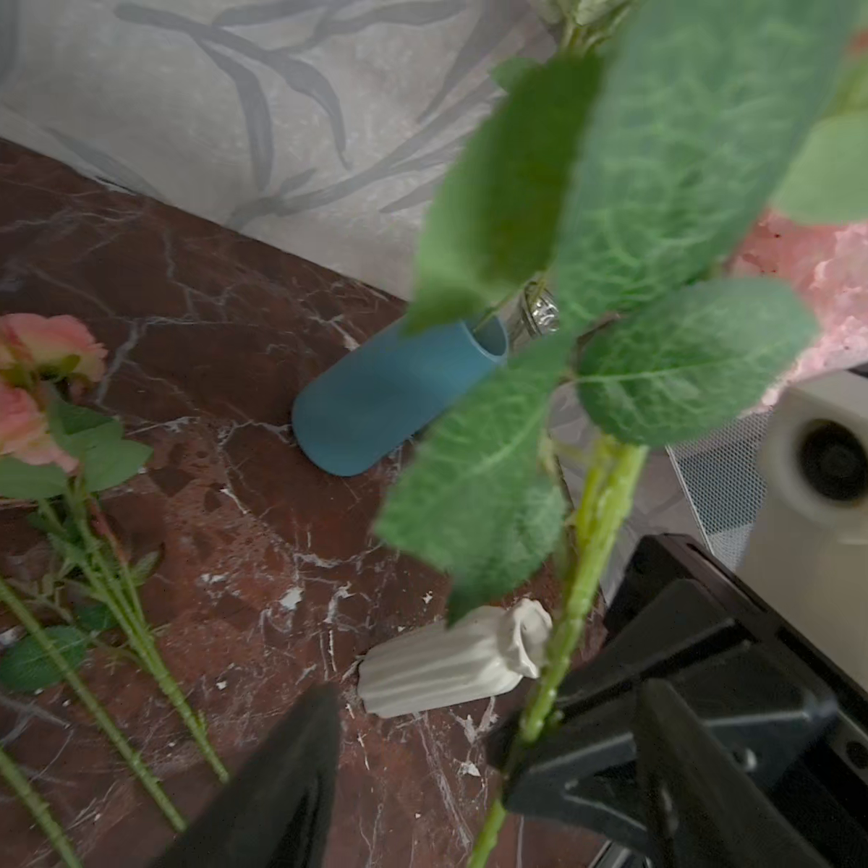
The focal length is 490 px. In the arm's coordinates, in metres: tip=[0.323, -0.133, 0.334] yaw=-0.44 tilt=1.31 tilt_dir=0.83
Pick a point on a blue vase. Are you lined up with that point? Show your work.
Blue vase: at (390, 387)
Spot straight below the gripper: (45, 818)
Gap right in the image: about 0.081 m
Gap up in the image: about 0.272 m
Image right, in the arm's axes = (cos(yaw), sin(yaw)) = (cos(-0.44), sin(-0.44)) = (0.905, -0.426)
Image up, in the arm's axes = (-sin(yaw), cos(yaw)) = (0.426, 0.905)
Move = gap right * image right + gap up * image up = 0.081 * (0.905, -0.426) + 0.272 * (0.426, 0.905) = (0.189, 0.212) m
Goal = tip + move = (0.323, -0.133) + (0.189, 0.212) = (0.512, 0.079) m
Length of the move = sqrt(0.189^2 + 0.212^2) = 0.284 m
Lined up (within 0.02 m)? 0.284 >= 0.02, so no
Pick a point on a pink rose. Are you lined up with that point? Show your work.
Pink rose: at (14, 348)
Spot straight below the gripper: (45, 818)
Gap right in the image: about -0.129 m
Gap up in the image: about 0.201 m
Image right, in the arm's axes = (cos(yaw), sin(yaw)) = (cos(-0.44), sin(-0.44)) = (0.905, -0.426)
Image up, in the arm's axes = (-sin(yaw), cos(yaw)) = (0.426, 0.905)
Move = gap right * image right + gap up * image up = -0.129 * (0.905, -0.426) + 0.201 * (0.426, 0.905) = (-0.031, 0.237) m
Goal = tip + move = (0.323, -0.133) + (-0.031, 0.237) = (0.292, 0.104) m
Length of the move = sqrt((-0.031)^2 + 0.237^2) = 0.239 m
Lined up (within 0.02 m)? 0.239 >= 0.02, so no
